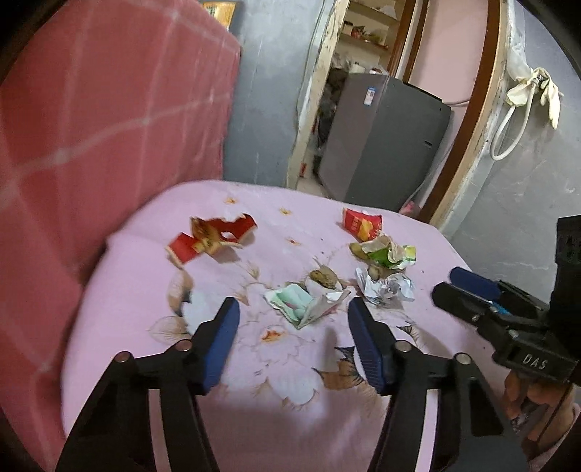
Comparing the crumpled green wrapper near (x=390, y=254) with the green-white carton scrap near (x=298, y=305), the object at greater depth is the crumpled green wrapper.
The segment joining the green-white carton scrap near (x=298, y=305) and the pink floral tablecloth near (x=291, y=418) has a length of 7.9 centimetres.
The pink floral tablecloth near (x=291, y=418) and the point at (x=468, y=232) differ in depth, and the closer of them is the pink floral tablecloth near (x=291, y=418).
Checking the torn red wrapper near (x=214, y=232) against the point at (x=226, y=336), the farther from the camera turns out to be the torn red wrapper near (x=214, y=232).
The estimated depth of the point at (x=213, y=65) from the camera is 24.6 centimetres.
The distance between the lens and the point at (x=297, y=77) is 48.3 centimetres.
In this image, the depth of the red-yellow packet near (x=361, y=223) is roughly 24.0 centimetres.
